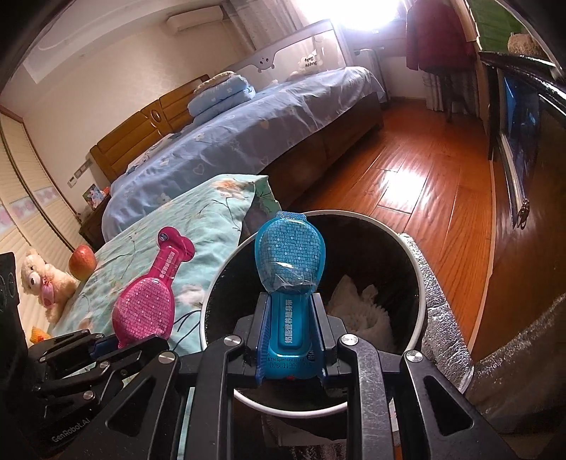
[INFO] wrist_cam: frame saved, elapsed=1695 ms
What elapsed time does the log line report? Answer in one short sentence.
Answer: The log line reports an elapsed time of 1695 ms.
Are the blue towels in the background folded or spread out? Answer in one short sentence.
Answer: The blue towels are folded.
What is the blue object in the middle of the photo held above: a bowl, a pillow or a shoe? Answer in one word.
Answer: Bowl
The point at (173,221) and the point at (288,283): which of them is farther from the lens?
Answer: The point at (173,221)
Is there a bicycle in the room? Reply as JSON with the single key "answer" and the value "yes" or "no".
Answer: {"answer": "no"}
